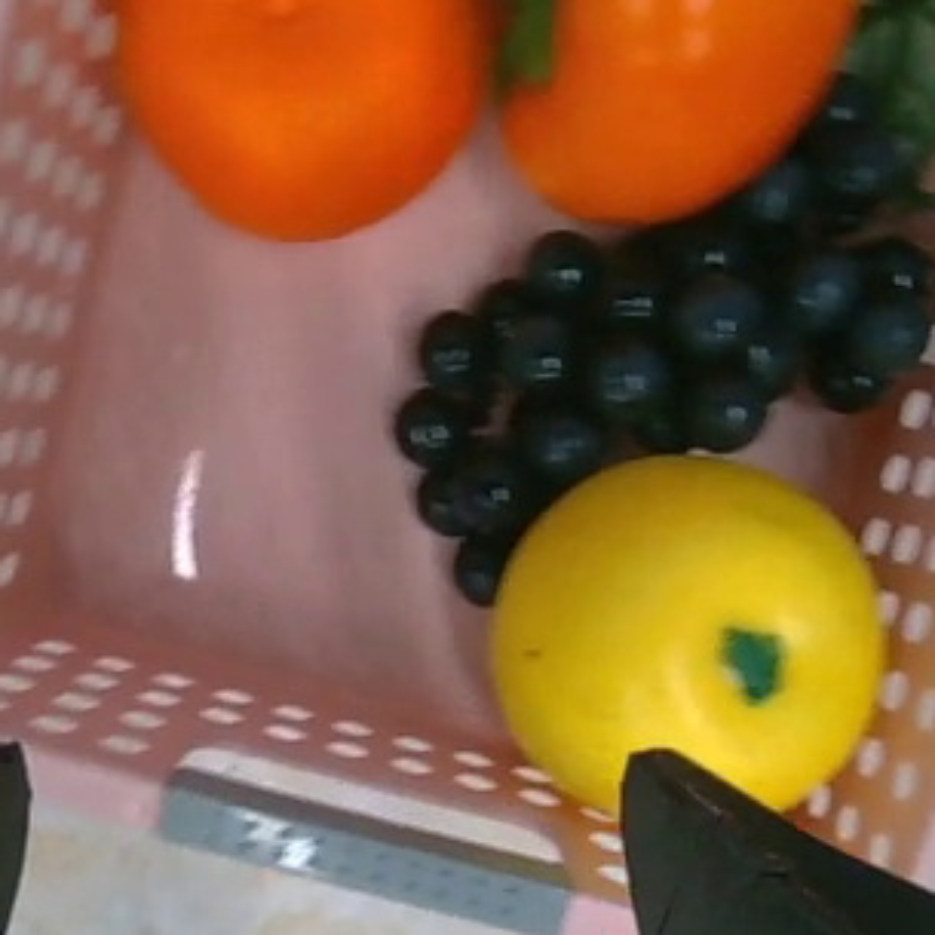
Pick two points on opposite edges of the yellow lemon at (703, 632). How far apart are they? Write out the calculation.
Actual size ≈ 7.6 cm
Opposite edges: (494, 636), (880, 630)
Size in pixels = √((880 − 494)² + (636 − 630)²) = 386 px
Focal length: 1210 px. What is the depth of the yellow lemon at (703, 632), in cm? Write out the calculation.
Distance = focal length × actual size / size in pixels = 1210 × 7.6 / 386 = 23.8 cm
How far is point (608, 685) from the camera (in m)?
0.230
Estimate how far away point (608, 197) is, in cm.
24.0
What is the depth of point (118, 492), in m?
0.302
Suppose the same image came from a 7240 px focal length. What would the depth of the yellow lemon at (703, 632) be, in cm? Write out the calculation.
Distance = focal length × actual size / size in pixels = 7240 × 7.6 / 386 = 142.5 cm
